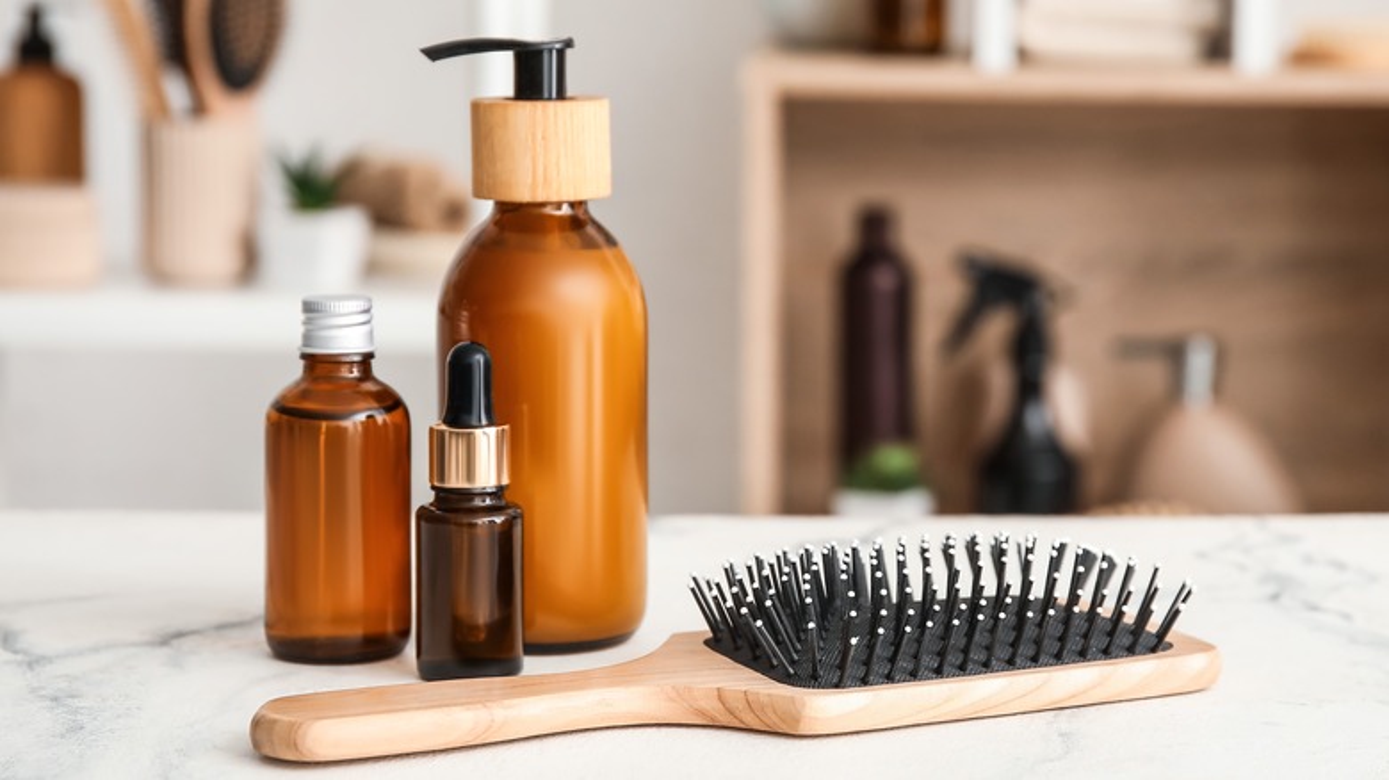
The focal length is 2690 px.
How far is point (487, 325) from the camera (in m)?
0.74
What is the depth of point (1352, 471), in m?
1.73
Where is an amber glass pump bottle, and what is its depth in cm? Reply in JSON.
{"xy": [558, 349], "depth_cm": 74.0}
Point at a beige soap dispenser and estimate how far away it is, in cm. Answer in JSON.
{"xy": [1204, 442], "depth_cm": 161.6}
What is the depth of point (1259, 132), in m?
1.69
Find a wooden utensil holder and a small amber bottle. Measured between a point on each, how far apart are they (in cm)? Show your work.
Wooden utensil holder: pixel (200, 200), depth ≈ 144.1 cm
Small amber bottle: pixel (337, 499), depth ≈ 73.7 cm
Offset in the image plane ≈ 21.3 cm
Depth offset = 144.1 - 73.7 = 70.4 cm
Total distance = sqrt(offset in the image plane^2 + depth offset^2) = sqrt(21.3^2 + 70.4^2) = 73.6 cm
